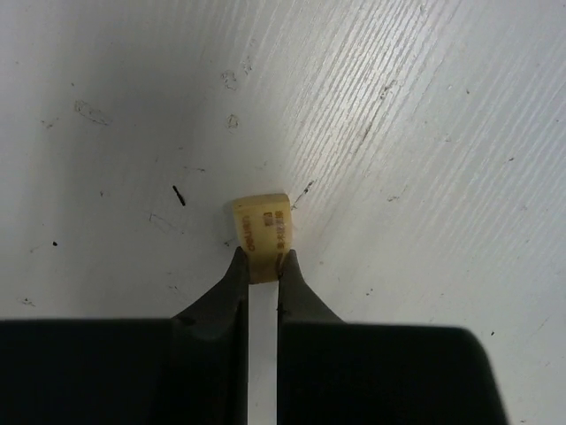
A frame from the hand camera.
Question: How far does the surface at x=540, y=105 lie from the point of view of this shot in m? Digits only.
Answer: 0.134

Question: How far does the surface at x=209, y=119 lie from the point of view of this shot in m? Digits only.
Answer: 0.130

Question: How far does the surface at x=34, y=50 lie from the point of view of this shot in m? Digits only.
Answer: 0.119

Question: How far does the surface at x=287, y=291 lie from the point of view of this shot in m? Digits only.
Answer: 0.096

